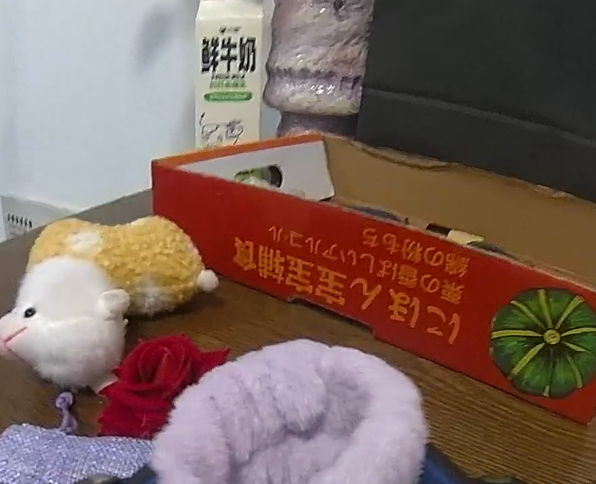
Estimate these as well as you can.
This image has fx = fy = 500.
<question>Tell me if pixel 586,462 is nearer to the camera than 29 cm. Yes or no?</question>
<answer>yes</answer>
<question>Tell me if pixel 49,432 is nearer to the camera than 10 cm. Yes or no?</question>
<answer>no</answer>
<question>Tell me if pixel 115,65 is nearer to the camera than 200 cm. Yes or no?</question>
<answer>yes</answer>
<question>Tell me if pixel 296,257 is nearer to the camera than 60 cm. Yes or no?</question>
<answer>yes</answer>
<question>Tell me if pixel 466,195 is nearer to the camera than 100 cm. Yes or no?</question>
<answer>yes</answer>
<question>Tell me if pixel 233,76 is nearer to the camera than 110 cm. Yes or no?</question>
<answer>yes</answer>
